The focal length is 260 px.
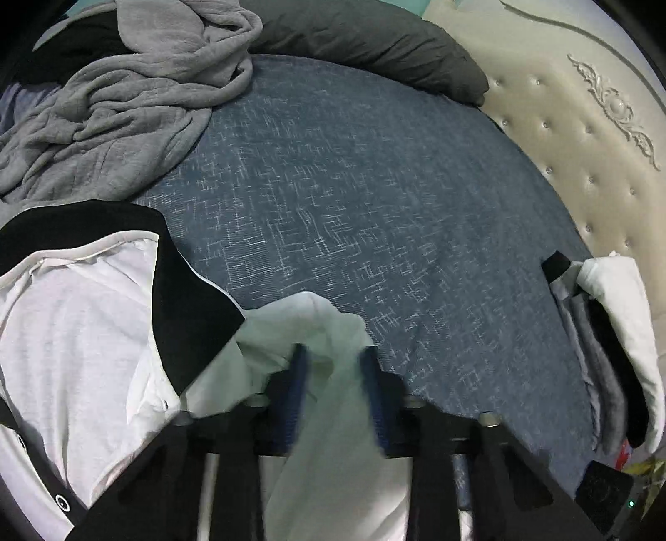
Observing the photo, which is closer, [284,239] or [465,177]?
[284,239]

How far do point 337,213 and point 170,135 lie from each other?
17.5 centimetres

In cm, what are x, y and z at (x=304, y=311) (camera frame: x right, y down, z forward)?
(-1.9, 1.8, 15.6)

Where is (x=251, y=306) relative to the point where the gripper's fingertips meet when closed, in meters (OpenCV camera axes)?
(-0.052, -0.019, 0.025)

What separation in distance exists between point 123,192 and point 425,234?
27.3 cm

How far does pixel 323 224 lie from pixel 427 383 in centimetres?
14.9

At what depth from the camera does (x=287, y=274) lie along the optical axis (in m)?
0.18

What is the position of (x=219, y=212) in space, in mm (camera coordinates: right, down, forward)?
(-89, -54, 180)

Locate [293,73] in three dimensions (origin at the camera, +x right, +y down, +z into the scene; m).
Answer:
(-0.070, -0.352, 0.324)

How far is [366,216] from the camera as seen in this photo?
227mm

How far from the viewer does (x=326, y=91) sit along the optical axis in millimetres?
325

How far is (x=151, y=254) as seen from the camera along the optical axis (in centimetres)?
13.6

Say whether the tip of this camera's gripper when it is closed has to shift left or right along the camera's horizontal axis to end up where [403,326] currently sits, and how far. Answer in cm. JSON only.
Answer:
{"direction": "right", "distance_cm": 5.2}

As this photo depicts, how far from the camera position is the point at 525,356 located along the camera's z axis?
0.733 ft

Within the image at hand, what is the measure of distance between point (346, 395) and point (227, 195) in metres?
0.17

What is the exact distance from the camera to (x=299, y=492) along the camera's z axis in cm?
9.6

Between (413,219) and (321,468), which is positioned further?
(413,219)

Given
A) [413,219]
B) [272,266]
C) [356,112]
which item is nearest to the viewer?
[272,266]

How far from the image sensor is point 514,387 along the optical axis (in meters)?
0.20

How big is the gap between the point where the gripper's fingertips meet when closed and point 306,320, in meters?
0.03

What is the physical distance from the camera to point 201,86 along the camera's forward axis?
20.3 centimetres

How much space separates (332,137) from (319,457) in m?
0.31

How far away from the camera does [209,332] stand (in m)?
0.12

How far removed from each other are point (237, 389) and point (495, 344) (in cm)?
22.9

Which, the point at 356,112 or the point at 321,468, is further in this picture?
the point at 356,112

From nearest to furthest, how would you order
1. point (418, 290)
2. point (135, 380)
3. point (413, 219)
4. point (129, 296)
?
point (135, 380), point (129, 296), point (418, 290), point (413, 219)

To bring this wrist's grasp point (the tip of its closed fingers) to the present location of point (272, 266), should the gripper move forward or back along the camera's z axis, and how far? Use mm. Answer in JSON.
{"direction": "forward", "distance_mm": 44}
